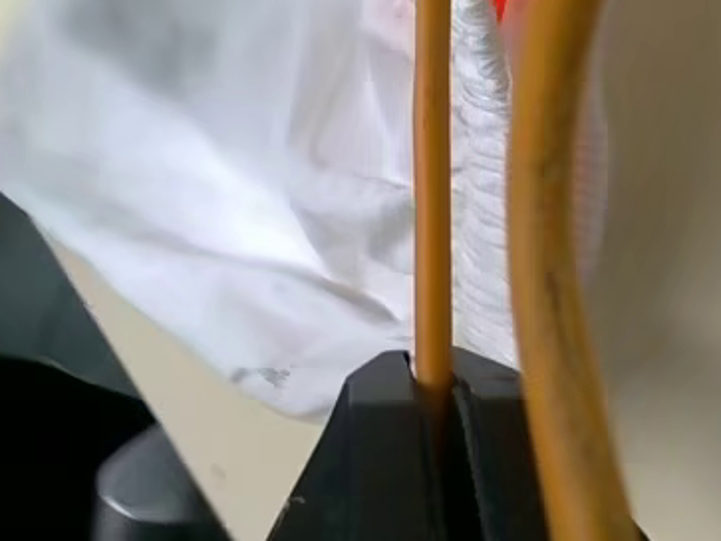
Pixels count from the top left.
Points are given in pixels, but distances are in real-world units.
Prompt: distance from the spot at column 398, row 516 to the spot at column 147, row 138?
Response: 23.4 cm

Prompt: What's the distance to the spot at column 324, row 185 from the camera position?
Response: 20.8 cm

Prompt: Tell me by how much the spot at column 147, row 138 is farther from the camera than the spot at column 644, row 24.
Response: 12.2 cm

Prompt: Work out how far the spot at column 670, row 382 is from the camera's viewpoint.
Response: 14.0 cm

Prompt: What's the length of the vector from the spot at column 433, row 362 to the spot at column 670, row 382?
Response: 7.7 cm

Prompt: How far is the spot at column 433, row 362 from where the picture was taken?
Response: 8.0 cm

